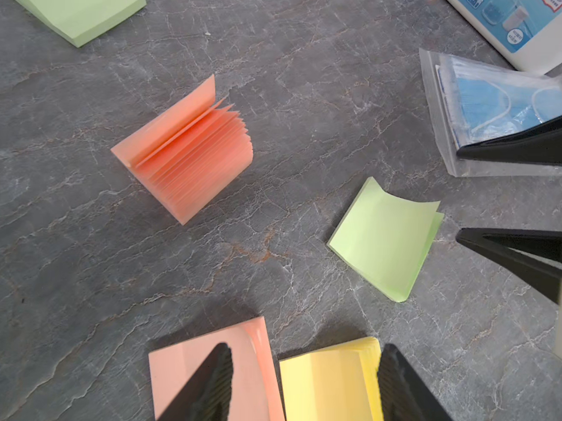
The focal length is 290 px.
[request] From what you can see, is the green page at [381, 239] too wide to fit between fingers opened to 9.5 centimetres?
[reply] No.
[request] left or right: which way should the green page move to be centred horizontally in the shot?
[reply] Left.
